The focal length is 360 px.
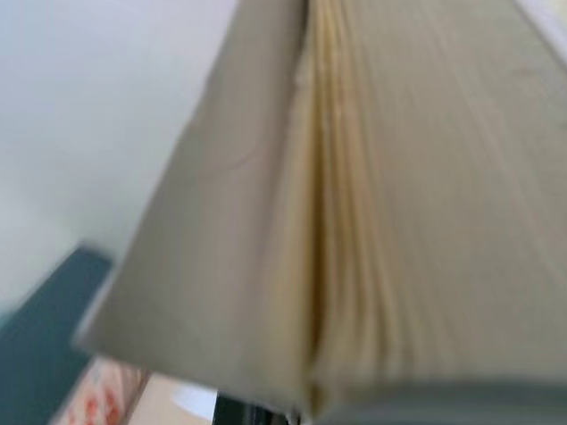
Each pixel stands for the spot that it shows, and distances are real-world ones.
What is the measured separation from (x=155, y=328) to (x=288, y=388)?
34 millimetres

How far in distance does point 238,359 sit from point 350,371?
0.023 m

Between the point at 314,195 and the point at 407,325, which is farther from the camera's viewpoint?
the point at 314,195

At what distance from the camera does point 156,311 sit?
0.305ft

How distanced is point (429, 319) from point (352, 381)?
2.2 centimetres

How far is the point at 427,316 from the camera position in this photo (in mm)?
80

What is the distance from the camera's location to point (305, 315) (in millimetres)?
82

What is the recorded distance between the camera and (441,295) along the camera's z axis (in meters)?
0.083

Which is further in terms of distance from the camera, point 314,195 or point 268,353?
point 314,195

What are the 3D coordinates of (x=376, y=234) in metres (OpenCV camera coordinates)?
(0.023, 0.005, 0.092)

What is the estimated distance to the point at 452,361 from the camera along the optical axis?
73 mm

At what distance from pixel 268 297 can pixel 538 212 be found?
76mm

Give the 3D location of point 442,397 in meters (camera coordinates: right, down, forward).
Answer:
(0.031, 0.036, 0.072)

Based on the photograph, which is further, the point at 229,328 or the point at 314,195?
the point at 314,195

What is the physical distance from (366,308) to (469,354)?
0.071ft

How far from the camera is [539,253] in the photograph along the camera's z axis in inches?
3.55

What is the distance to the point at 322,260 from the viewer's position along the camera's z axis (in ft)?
0.292

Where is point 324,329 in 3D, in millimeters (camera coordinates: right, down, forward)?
(9, 26, 80)

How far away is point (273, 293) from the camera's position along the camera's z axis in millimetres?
82

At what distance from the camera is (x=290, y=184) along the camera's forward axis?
0.099m
